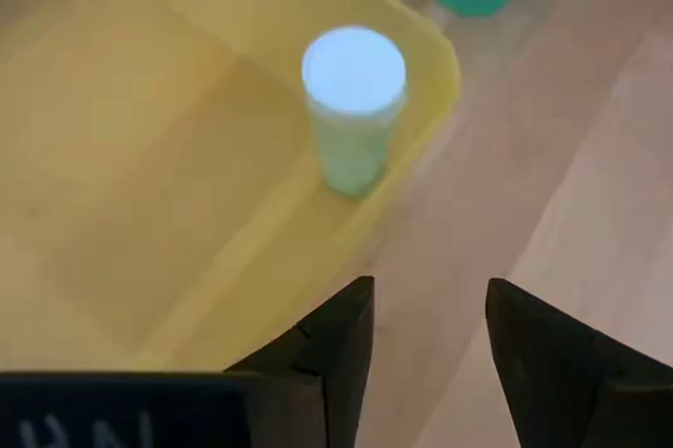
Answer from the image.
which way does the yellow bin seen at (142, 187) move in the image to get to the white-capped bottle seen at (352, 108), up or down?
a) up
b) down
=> a
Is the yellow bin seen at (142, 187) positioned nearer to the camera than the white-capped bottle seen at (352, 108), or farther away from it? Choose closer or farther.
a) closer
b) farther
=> b
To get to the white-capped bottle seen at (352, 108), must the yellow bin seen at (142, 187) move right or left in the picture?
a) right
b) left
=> a
